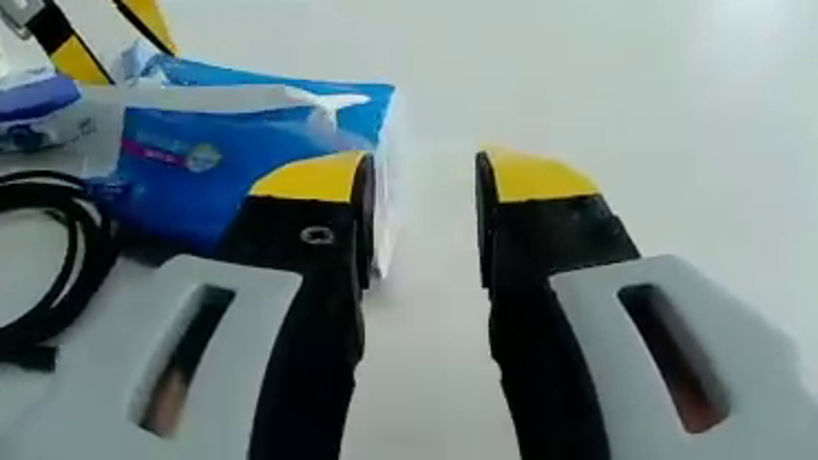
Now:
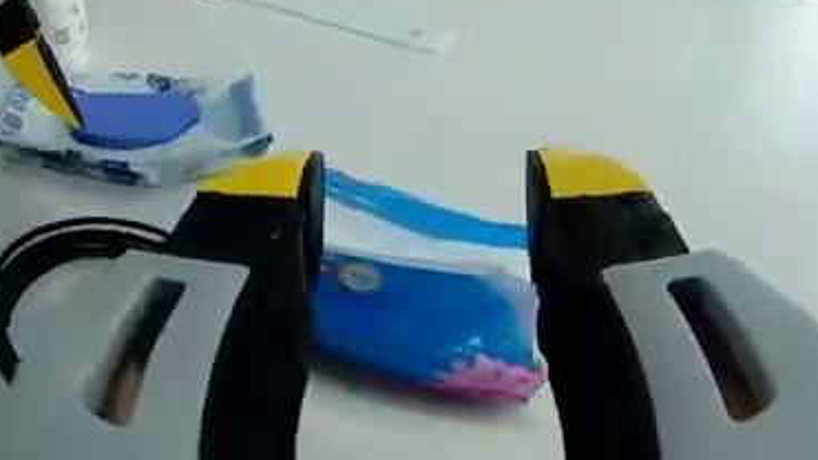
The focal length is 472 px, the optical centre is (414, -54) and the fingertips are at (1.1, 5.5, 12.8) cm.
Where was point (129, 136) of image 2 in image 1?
[32, 107]
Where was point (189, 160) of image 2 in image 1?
[81, 117]
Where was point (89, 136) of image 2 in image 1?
out of view
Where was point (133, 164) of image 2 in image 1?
[35, 126]
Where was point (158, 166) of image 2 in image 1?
[55, 125]
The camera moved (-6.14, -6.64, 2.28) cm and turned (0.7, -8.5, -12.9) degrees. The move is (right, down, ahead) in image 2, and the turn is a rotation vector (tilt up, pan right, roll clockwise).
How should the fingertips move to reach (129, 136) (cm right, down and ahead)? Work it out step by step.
Match in image 1: (32, 107)
Lens distortion: too large to triangulate
Depth ≈ 24.7 cm
Right of the camera ≈ -18.6 cm
Down from the camera ≈ 12.3 cm
Offset = (right, down, depth) − fingertips = (-18.6, 12.3, 24.7) − (1.1, 5.5, 12.8) = (-19.7, 6.8, 11.9) cm
Would the fingertips close on that exact spot? no
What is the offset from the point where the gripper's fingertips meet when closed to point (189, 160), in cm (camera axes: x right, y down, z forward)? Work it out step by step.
Match in image 1: (81, 117)
Lens distortion: too large to triangulate
Depth ≈ 24.0 cm
Right of the camera ≈ -13.7 cm
Down from the camera ≈ 12.9 cm
Offset = (right, down, depth) − fingertips = (-13.7, 12.9, 24.0) − (1.1, 5.5, 12.8) = (-14.8, 7.4, 11.2) cm
Would the fingertips close on that exact spot? no
